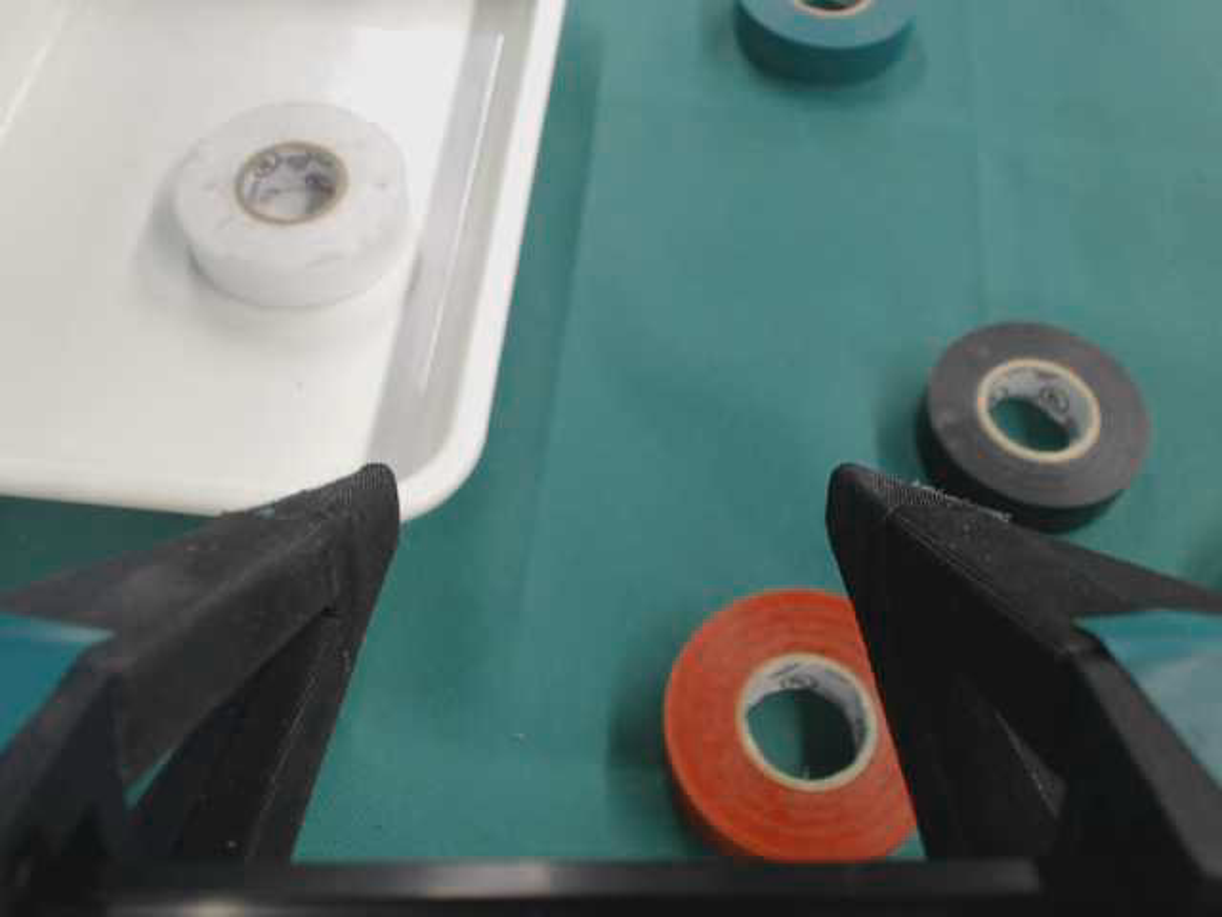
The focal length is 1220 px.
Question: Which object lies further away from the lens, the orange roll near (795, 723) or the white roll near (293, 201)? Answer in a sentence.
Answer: Given the orange roll near (795, 723) and the white roll near (293, 201), the farther one from the lens is the white roll.

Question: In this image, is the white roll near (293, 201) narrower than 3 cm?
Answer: No

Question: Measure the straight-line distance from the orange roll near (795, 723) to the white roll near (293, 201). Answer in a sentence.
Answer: The orange roll near (795, 723) and the white roll near (293, 201) sit about 24.2 cm from each other.

